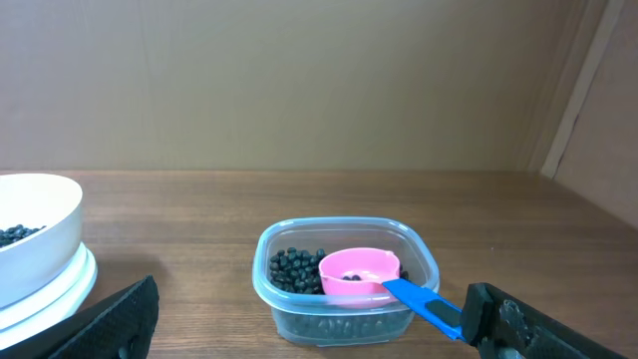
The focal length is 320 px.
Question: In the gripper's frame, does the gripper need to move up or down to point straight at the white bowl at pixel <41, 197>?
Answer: down

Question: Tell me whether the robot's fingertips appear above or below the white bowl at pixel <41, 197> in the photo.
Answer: Below

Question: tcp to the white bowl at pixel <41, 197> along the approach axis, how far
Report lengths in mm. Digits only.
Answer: 235

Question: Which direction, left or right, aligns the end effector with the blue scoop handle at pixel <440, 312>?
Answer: right

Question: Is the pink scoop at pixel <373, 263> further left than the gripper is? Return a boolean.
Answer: False

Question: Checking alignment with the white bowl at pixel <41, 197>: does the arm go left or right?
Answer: left

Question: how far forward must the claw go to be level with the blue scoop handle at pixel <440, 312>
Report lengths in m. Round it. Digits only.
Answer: 0.09

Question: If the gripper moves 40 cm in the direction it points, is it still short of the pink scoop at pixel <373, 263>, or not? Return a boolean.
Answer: False

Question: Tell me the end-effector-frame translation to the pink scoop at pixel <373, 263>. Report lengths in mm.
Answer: 57 to the right, 141 down, 188 forward

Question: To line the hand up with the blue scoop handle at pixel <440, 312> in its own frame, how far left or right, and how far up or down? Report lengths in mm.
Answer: 82 to the right, 97 down

